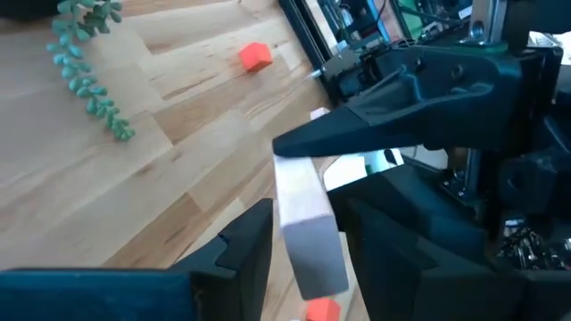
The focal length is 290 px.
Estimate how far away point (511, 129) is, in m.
0.10
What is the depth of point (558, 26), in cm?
9.8
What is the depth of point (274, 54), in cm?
48.2
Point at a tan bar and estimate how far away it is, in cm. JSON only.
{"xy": [307, 226], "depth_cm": 8.2}
